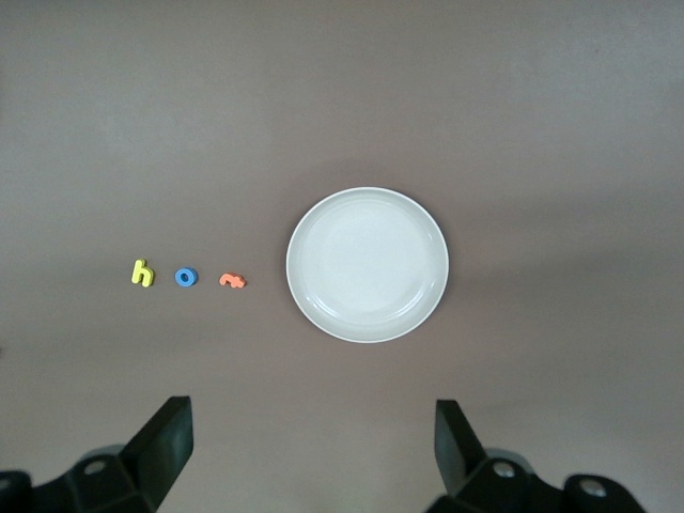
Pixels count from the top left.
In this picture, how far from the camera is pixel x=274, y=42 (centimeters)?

It's about 46.8 cm away.

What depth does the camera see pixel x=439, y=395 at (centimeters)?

Approximately 57.1 cm.

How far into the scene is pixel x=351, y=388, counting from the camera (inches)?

Roughly 22.6 in from the viewpoint.

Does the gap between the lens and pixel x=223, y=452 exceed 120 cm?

No

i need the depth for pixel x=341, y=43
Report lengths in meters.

Roughly 0.466 m.

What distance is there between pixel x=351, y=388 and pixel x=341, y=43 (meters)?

It comes to 0.439 m.

